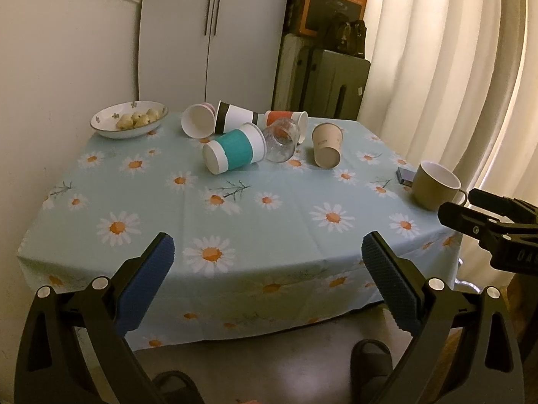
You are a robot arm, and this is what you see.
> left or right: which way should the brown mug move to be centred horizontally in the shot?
left
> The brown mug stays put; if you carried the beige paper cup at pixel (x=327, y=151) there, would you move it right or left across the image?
right
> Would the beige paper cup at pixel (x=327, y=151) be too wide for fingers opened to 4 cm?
yes
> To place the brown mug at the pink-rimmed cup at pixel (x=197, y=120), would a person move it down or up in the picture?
up
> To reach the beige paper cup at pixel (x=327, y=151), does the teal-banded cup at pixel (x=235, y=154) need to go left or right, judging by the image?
right
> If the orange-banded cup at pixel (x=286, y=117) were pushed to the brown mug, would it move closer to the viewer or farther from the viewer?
closer
